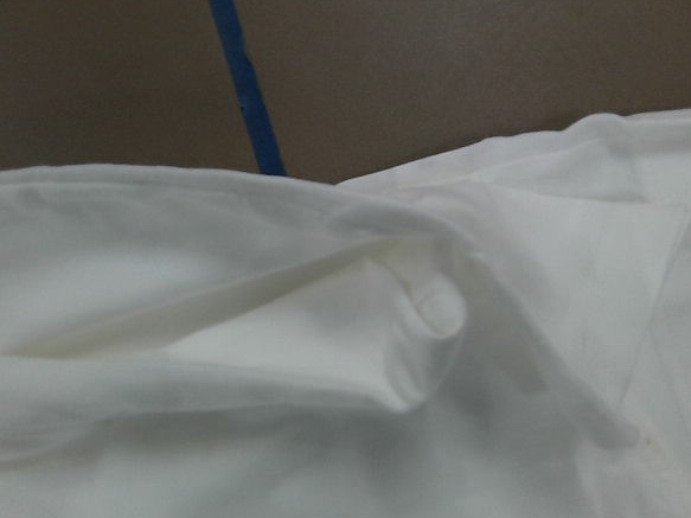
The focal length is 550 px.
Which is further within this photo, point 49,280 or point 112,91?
point 112,91

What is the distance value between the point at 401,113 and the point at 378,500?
0.482ft

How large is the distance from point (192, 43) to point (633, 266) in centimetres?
19.3

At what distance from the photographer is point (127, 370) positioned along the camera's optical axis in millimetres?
190

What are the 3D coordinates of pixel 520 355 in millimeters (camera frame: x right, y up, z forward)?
(62, -34, 194)

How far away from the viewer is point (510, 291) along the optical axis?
0.192 m

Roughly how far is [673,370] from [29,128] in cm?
27.0

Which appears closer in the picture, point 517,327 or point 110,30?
point 517,327

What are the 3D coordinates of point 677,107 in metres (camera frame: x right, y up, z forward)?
(0.123, 0.056, 0.203)

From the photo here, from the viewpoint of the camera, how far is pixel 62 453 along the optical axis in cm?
20.4

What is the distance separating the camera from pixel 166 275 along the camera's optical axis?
0.200 meters

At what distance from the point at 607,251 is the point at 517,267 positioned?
0.034 metres

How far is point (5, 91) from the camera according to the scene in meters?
0.234

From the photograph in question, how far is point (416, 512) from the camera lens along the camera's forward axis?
200 millimetres

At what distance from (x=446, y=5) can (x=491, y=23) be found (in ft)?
0.063

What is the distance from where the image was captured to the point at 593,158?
0.661 feet

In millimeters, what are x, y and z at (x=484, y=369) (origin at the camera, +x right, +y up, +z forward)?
(50, -40, 198)

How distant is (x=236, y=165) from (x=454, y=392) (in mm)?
122

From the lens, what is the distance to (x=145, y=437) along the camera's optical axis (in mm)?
203

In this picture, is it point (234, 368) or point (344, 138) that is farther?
point (344, 138)

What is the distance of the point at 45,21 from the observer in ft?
0.773
